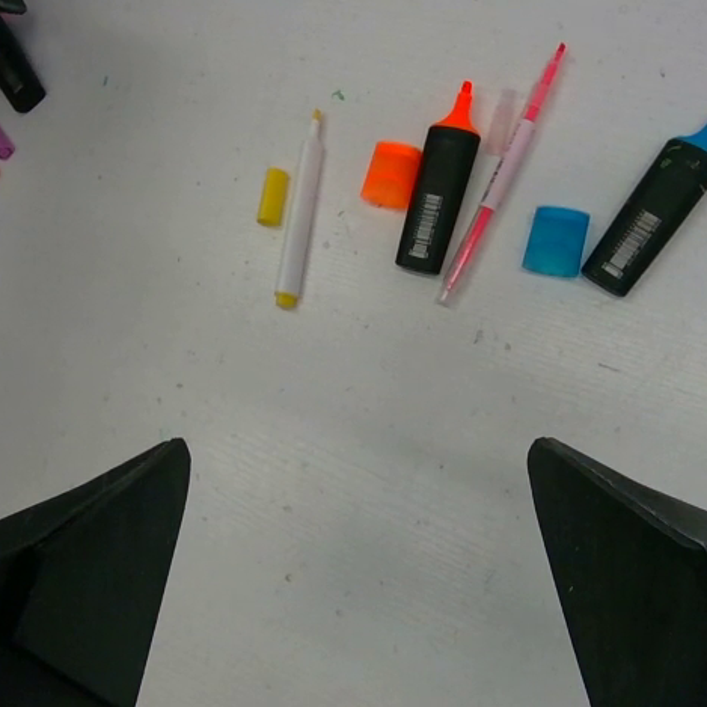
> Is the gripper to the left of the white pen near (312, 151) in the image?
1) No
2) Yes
1
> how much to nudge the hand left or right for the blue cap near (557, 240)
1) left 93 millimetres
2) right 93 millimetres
2
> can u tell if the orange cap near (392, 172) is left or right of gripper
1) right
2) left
1
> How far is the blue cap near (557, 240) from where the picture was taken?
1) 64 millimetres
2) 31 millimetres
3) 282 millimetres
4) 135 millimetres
3
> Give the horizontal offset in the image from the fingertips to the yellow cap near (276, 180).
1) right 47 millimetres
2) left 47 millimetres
2
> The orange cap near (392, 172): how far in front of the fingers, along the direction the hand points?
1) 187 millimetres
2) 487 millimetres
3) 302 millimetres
1
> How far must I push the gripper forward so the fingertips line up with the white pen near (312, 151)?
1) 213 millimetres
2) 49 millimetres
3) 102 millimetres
1
